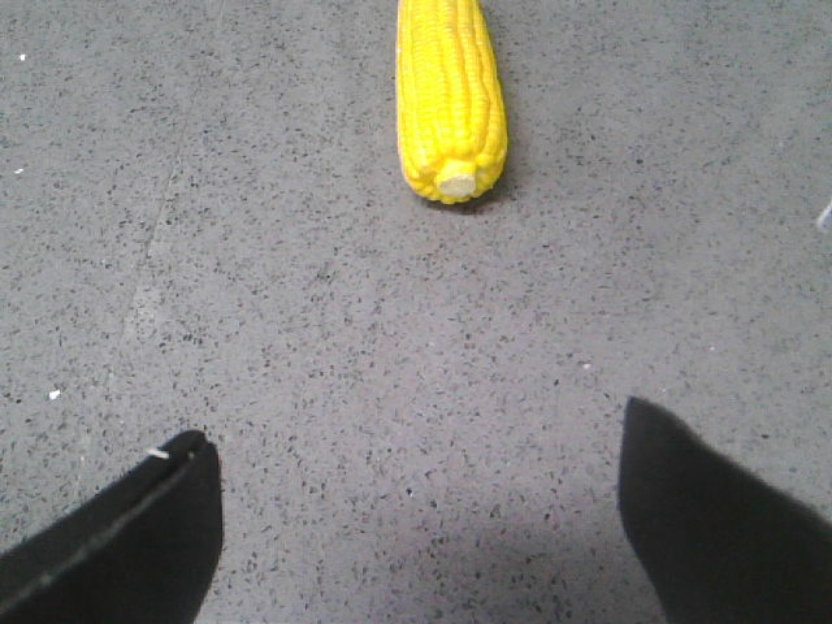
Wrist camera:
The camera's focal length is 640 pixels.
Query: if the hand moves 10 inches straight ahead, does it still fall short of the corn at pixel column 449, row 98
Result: nope
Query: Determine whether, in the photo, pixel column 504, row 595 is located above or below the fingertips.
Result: below
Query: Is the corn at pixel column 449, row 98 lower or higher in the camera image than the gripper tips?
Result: higher
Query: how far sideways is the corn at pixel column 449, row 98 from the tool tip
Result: right: 0.5 inches
